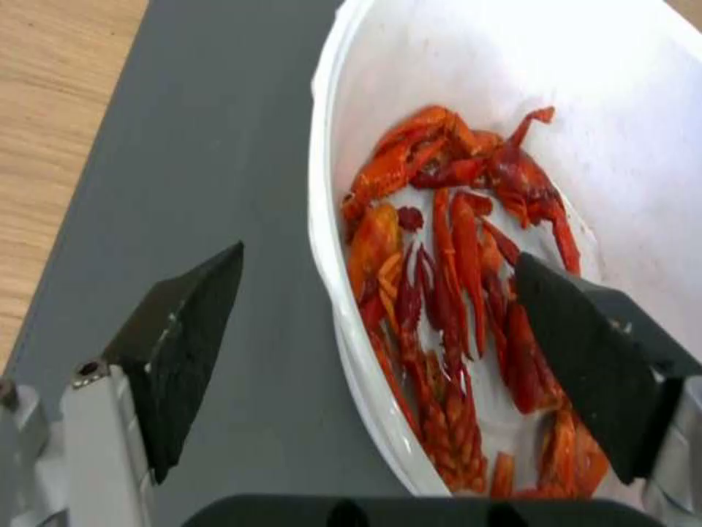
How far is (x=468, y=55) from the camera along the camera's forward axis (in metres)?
0.212

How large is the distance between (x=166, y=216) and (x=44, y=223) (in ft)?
0.193

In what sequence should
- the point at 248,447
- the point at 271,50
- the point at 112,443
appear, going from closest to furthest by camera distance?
the point at 112,443 < the point at 248,447 < the point at 271,50

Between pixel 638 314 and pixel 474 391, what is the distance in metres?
0.108

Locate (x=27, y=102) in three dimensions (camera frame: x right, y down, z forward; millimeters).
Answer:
(-186, -68, 201)

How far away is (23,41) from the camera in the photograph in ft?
0.699

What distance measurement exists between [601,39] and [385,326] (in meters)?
0.170

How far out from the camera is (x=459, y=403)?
171 millimetres

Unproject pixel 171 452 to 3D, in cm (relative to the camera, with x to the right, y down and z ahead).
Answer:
(-4.3, 3.4, 8.4)

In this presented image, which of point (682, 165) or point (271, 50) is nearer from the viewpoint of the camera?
point (682, 165)

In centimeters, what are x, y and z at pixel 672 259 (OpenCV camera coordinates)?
(17.2, -0.1, 19.1)

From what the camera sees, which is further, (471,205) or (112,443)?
(471,205)

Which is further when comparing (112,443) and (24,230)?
(24,230)

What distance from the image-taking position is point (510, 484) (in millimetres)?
177

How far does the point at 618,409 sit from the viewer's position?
8.4cm

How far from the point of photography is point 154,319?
8.6 centimetres

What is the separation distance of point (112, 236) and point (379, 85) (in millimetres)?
153

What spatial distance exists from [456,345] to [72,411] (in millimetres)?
156

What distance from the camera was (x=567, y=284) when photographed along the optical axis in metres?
0.101

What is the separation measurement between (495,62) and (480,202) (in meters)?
0.064

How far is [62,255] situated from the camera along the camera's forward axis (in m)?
0.177

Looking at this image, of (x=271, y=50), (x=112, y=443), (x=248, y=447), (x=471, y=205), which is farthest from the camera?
(x=271, y=50)

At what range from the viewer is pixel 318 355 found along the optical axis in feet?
0.627
